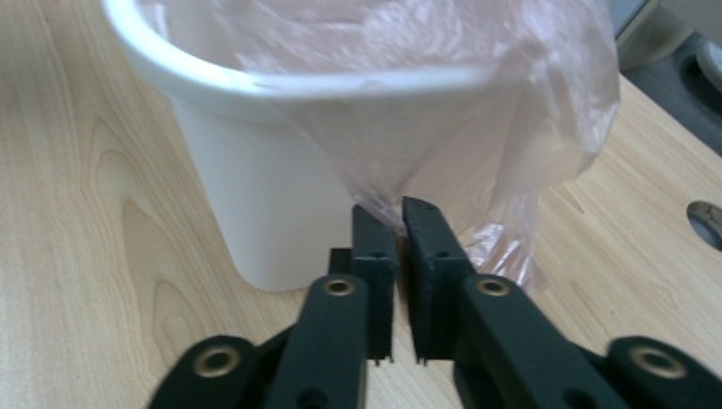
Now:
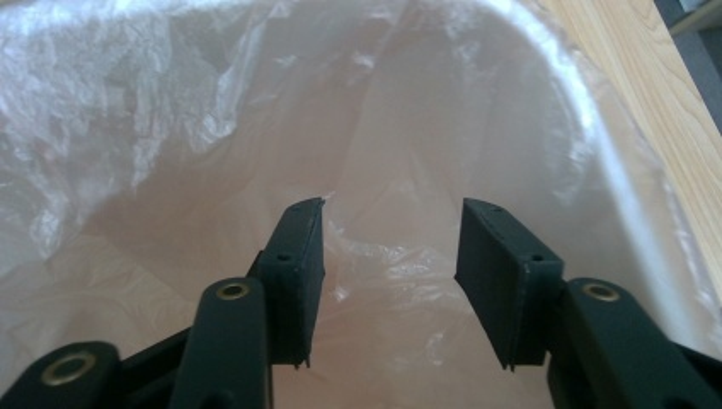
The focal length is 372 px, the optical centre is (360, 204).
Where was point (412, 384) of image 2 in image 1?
hidden
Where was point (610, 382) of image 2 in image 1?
on the gripper
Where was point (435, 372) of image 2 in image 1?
hidden
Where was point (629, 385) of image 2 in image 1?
on the gripper
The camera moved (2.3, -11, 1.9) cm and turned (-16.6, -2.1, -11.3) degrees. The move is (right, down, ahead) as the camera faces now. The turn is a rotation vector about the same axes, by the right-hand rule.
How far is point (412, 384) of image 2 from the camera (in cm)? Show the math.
Same point in image 1: hidden, so can't triangulate
Depth by eye ≈ 21.2 cm
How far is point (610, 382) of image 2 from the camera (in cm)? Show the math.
Same point in image 1: it moves with the camera, so can't triangulate
Depth by eye ≈ 5.0 cm
